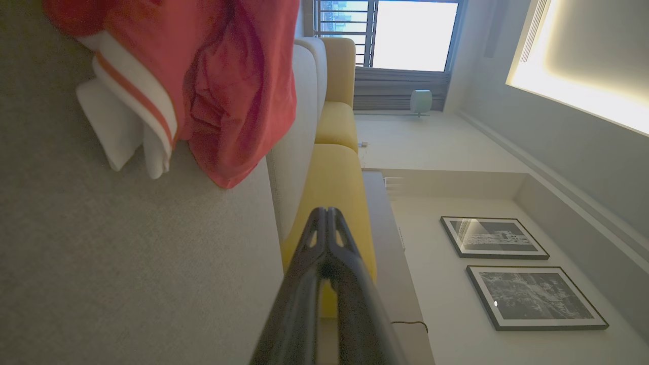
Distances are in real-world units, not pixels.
<question>What is the distance between the spot at (523, 339) and the spot at (472, 75), measured point to point? Answer in a sentence.</question>
<answer>I'd say 3.55 m.</answer>
<question>Which of the spot at (384, 150) and the spot at (435, 137) is at the greater distance from the camera? Answer in a sentence.</question>
<answer>The spot at (435, 137) is farther.</answer>
<question>How far is the spot at (452, 233) from me, looking through this camera? Tell me briefly.</question>
<answer>Around 1.87 m.</answer>
<question>what depth is the spot at (209, 148) at
Tell me briefly.</question>
<answer>Around 0.21 m.</answer>
